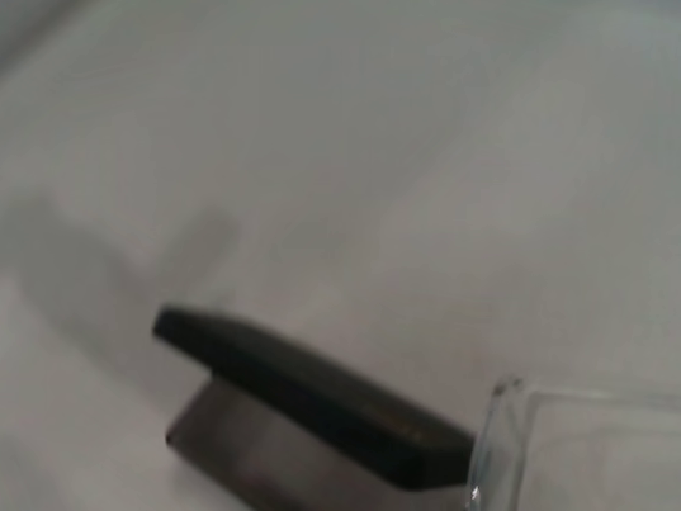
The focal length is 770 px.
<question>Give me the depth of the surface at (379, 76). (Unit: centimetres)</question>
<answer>It's about 54.6 centimeters away.</answer>
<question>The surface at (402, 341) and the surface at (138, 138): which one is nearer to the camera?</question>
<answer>The surface at (402, 341), by the look of it.</answer>
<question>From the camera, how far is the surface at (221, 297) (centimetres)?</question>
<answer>I'd estimate 46.5 centimeters.</answer>
